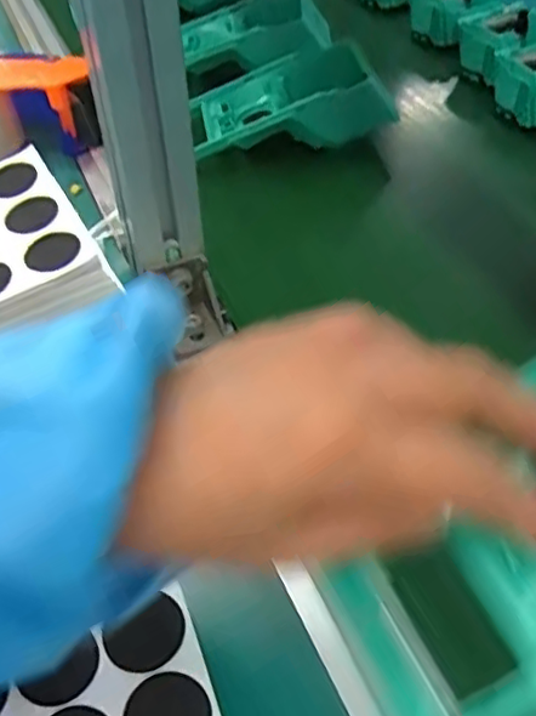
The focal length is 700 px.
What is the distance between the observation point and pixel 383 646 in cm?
18.5

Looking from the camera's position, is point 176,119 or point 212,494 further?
point 176,119

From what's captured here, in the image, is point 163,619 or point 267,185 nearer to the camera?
point 163,619

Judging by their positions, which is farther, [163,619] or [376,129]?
[376,129]

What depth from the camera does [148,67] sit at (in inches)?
14.12

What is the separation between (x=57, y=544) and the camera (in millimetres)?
151

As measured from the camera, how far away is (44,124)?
1.896 ft

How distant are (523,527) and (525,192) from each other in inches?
20.27

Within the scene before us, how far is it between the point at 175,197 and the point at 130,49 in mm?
83

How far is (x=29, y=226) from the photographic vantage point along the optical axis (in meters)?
0.373

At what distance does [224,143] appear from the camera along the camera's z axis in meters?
0.560

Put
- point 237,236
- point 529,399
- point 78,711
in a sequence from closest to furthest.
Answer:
point 529,399 → point 78,711 → point 237,236

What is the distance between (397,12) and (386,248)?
295 millimetres

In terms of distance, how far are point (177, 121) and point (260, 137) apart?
0.186m

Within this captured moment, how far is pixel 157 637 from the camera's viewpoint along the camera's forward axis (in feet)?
0.922

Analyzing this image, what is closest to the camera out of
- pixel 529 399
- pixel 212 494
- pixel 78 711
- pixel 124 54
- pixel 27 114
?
pixel 212 494

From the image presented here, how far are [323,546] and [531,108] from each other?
20.17 inches

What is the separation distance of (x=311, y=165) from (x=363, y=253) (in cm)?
10.9

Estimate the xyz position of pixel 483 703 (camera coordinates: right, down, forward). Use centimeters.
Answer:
(5.3, 8.6, 16.8)

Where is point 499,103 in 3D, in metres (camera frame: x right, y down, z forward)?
(0.197, -0.215, 0.625)

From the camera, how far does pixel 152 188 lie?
1.331ft

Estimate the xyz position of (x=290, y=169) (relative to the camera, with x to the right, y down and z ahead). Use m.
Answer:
(0.018, -0.153, 0.591)

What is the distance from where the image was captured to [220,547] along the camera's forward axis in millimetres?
183
